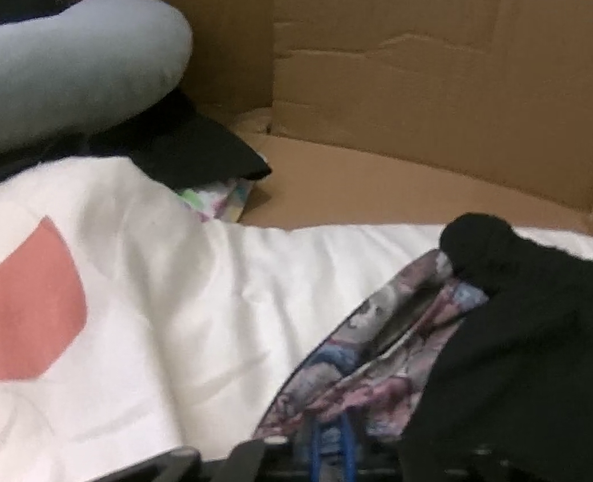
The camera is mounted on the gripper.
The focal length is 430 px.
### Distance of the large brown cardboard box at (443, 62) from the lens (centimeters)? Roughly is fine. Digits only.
30

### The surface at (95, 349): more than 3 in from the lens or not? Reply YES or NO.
YES

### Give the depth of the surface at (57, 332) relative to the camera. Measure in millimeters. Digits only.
138

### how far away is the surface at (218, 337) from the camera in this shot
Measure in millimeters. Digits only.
170

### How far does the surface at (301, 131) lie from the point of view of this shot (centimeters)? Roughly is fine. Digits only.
39

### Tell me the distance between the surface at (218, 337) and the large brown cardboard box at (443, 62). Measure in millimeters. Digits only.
273

